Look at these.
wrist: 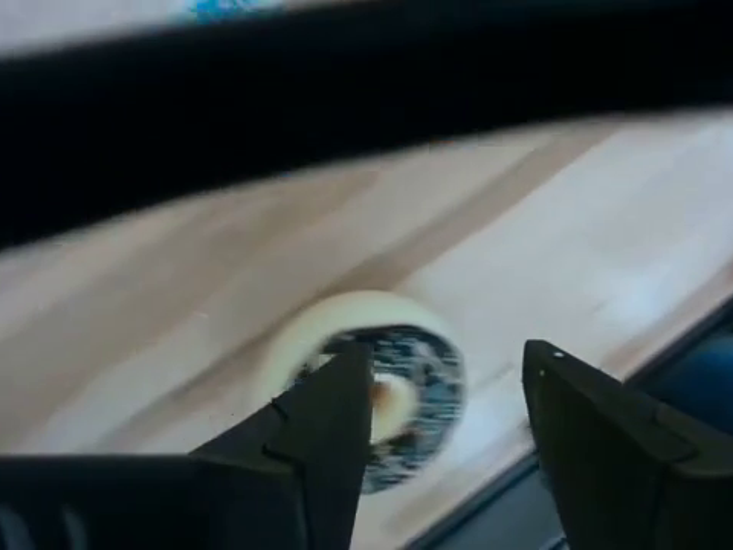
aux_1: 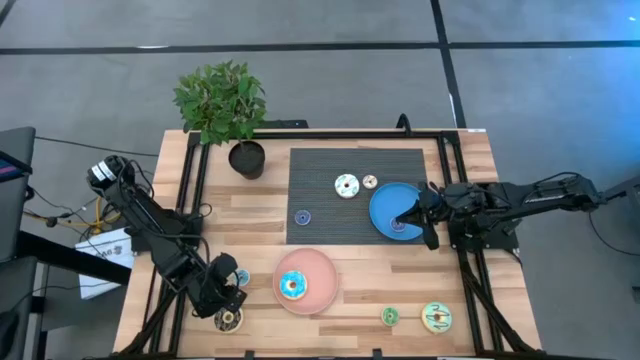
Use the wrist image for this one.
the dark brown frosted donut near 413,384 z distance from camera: 18.6 centimetres.
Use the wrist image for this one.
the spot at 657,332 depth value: 25.7 centimetres.
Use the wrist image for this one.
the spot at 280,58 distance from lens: 15.7 centimetres.
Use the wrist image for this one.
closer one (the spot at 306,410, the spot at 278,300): The spot at 306,410.
